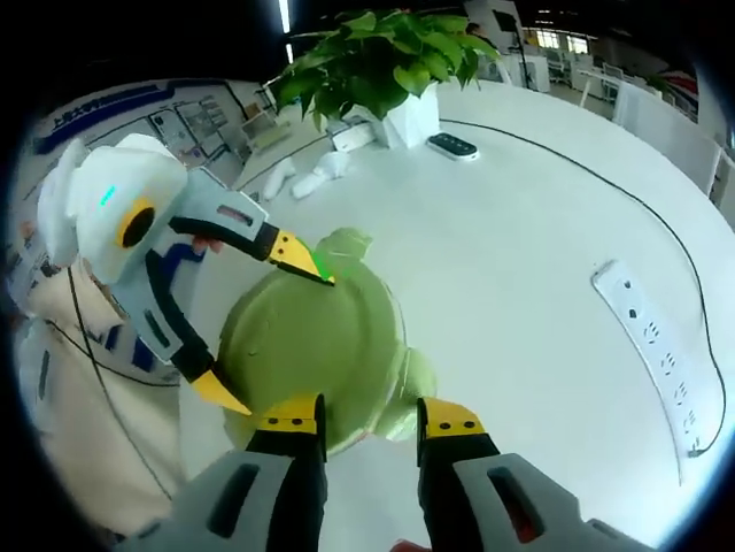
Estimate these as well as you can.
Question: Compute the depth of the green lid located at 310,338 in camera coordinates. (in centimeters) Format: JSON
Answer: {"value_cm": 16.3}

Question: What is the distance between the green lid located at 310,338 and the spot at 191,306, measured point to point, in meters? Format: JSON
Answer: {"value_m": 0.395}

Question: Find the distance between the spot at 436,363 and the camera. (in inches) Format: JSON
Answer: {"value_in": 7.7}

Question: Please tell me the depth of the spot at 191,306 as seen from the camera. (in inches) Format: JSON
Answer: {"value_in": 14.9}

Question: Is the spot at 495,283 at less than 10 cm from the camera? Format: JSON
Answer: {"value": false}

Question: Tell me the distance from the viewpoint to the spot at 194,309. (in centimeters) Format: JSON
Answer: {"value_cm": 36.5}

